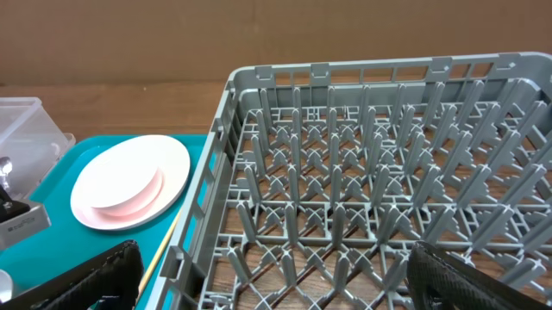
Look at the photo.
Prompt: Tell me how far into the scene the surface at (437, 133) sits, measured from the camera.
Response: approximately 402 mm

Prompt: Please report the distance between the lens and the surface at (484, 282).
Response: approximately 65 mm

Prompt: What's the spatial distance between the surface at (369, 166) and the surface at (254, 103)?
Response: approximately 235 mm

Prompt: The surface at (258, 189) is how far from the camera?
Response: approximately 358 mm

Prompt: Given the surface at (178, 76) and the surface at (369, 166), return the one closer to the camera.
Response: the surface at (369, 166)

Prompt: please estimate depth for the surface at (254, 103)
Response: approximately 512 mm

Prompt: Tell me the distance from the viewpoint to the surface at (419, 32).
Response: approximately 496 mm

Prompt: How far off is the surface at (258, 189) from the surface at (178, 76)?
Response: approximately 427 mm

